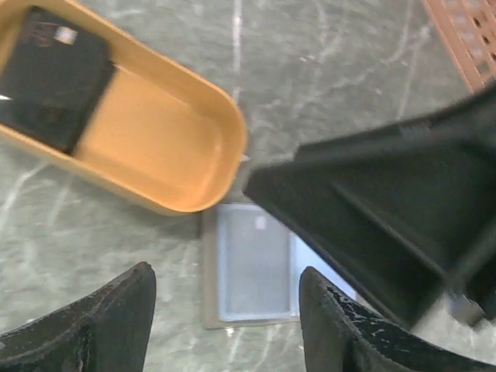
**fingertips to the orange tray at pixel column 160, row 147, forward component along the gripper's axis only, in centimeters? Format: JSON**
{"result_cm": 17.9}

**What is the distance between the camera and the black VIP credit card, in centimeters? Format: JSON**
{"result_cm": 28.1}

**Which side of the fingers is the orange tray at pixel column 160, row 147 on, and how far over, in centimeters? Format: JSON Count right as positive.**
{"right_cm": -6.2}

